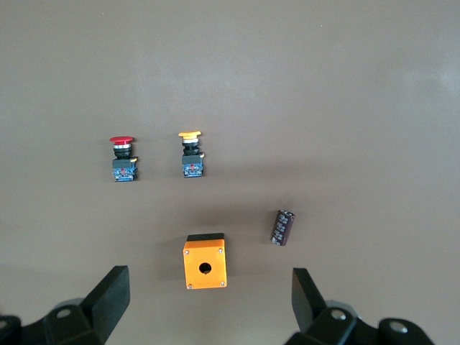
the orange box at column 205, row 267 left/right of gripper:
Left
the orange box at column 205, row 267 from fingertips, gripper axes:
Left 1.4 inches, then down 5.9 inches, then forward 12.9 inches
